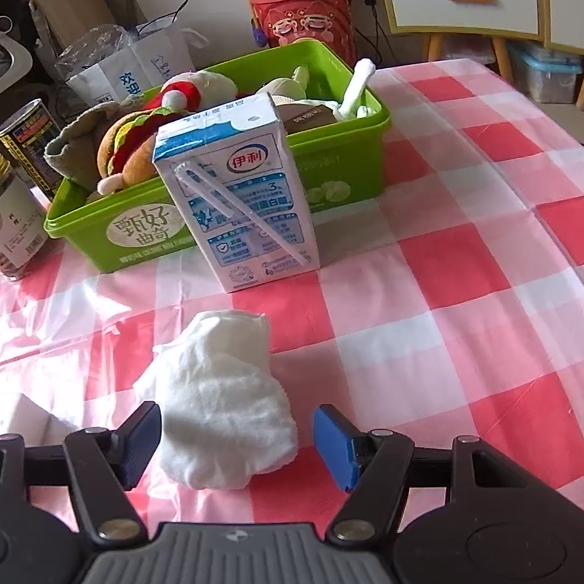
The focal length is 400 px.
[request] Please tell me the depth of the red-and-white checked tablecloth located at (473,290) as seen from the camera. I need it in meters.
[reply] Depth: 0.20 m.
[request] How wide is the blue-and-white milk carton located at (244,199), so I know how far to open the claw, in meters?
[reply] Close to 0.07 m.
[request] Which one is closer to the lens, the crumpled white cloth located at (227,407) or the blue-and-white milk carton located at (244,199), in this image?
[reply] Closer: the crumpled white cloth
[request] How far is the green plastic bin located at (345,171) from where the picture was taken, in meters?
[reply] It's roughly 0.25 m from the lens.
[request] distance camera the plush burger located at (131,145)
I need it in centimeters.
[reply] It's 24 cm away.
